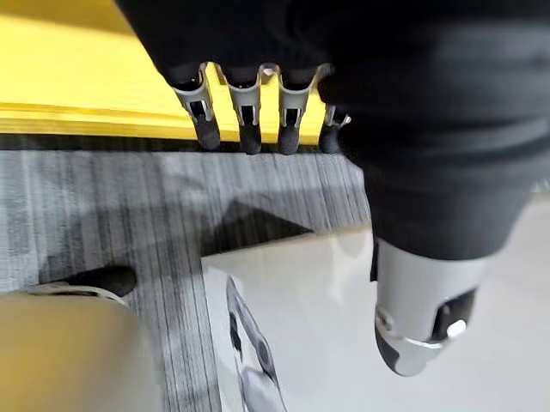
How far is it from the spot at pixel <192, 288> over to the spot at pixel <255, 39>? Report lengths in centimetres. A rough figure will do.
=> 58 cm.
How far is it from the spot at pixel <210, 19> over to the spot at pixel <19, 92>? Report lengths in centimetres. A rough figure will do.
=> 41 cm.
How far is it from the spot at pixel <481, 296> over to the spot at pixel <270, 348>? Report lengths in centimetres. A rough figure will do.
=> 27 cm.
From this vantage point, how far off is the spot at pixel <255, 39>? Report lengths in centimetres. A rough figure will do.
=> 7 cm.
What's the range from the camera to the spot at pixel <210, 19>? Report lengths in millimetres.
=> 64 mm.
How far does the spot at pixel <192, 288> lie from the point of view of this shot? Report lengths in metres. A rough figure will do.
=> 0.57 m.
